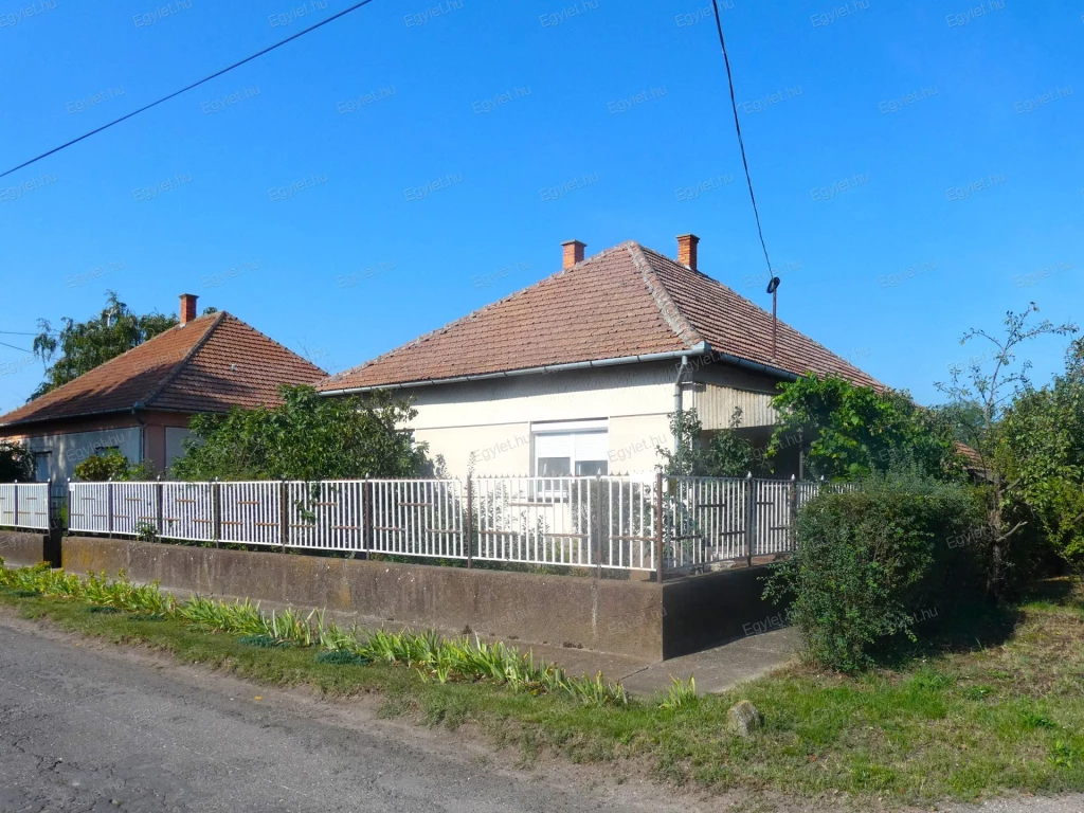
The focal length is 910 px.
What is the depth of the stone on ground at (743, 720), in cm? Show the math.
Edges: (727, 718), (763, 718)
Real size ≈ 23.8 cm
Apparent size = 763 − 727 = 36 px
Distance = focal length × real size ÷ apparent size = 910 × 23.8 ÷ 36 = 601.6 cm
